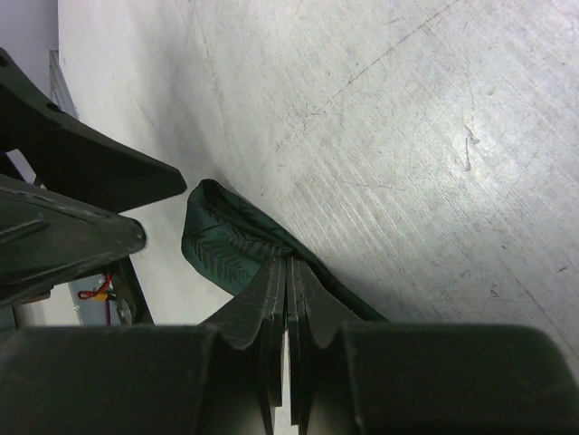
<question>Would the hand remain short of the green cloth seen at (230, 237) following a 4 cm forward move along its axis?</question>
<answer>No.</answer>
